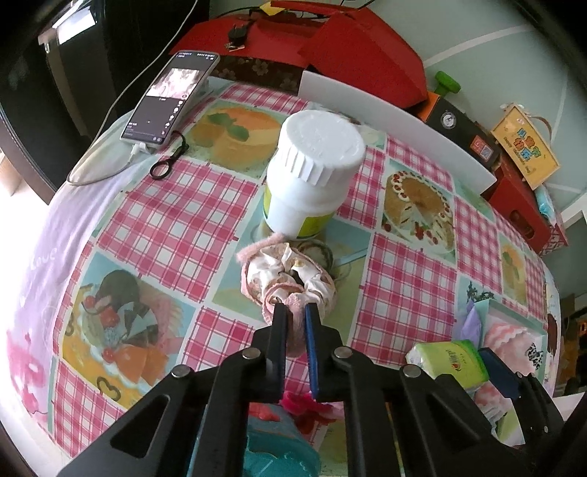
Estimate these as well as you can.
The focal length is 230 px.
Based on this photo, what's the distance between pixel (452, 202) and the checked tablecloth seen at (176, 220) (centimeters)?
34.4 centimeters
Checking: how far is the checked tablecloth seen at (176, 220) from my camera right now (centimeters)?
18.2 centimeters
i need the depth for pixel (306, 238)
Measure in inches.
7.4 inches
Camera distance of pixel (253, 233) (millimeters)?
194 millimeters
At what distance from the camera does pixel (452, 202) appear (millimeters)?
257 millimeters
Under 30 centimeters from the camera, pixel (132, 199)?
Yep
